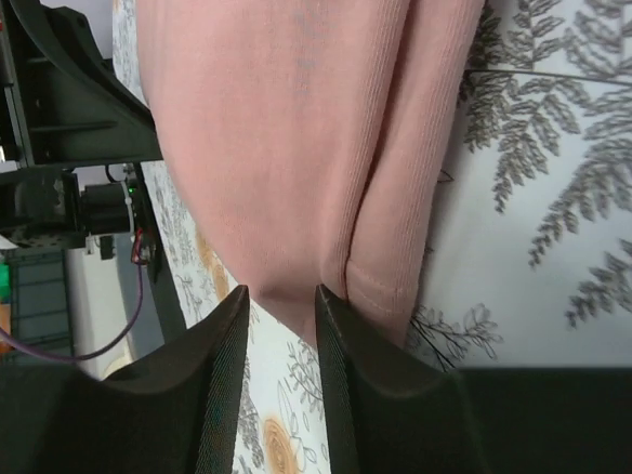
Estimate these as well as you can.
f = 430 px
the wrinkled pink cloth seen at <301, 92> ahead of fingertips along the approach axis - 2.8 centimeters.
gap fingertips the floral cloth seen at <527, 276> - 8.2 centimeters.
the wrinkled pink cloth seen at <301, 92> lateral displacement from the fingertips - 0.6 centimeters to the right.
